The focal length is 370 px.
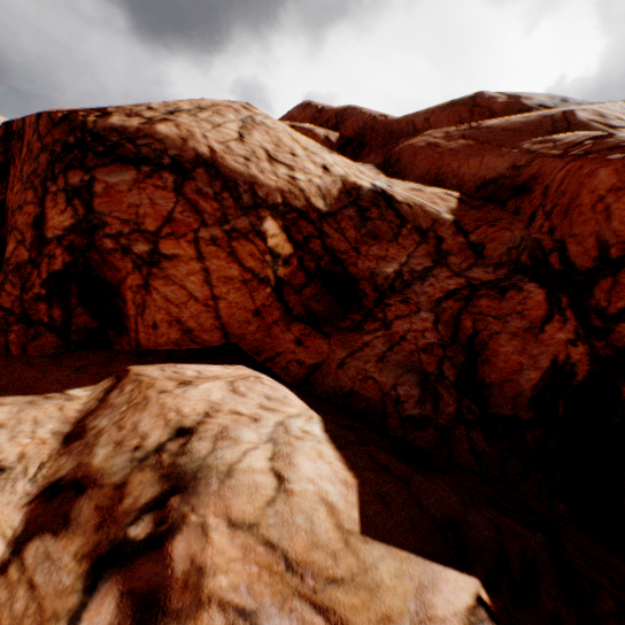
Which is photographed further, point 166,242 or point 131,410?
point 166,242

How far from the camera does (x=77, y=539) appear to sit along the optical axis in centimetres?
394

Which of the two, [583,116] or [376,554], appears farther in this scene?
[583,116]

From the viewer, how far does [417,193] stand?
10661 mm

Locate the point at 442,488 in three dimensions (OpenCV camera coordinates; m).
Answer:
(1.75, 2.37, 4.72)

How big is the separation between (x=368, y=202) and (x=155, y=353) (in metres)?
6.28

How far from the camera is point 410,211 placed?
9563mm

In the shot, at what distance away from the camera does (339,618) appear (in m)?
3.32

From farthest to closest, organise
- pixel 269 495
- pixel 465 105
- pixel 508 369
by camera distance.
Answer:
pixel 465 105 > pixel 508 369 > pixel 269 495

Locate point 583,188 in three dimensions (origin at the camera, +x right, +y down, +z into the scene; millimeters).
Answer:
(6011, -2725, 8049)

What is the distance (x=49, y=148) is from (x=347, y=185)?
681 centimetres

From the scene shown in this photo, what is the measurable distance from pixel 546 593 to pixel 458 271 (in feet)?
21.8

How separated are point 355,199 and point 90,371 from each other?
717 centimetres

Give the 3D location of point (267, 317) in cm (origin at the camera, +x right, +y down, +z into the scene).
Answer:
(-104, 14, 857)

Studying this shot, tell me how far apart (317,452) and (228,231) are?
5.30m

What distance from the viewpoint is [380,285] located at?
29.8ft

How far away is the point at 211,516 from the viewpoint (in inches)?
153

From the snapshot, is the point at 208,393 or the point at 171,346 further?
the point at 171,346

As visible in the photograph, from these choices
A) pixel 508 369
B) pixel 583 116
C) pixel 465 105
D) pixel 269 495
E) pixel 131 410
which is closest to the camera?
pixel 269 495

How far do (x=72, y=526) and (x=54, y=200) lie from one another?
707 centimetres

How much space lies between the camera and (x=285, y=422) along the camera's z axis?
542 centimetres

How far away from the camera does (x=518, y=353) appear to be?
314 inches

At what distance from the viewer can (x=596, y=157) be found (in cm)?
838
